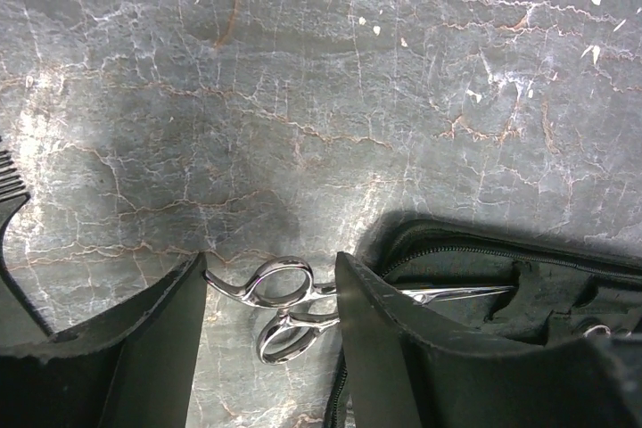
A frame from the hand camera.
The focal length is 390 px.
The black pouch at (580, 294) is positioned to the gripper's right.
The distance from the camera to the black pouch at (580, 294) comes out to 22 centimetres.
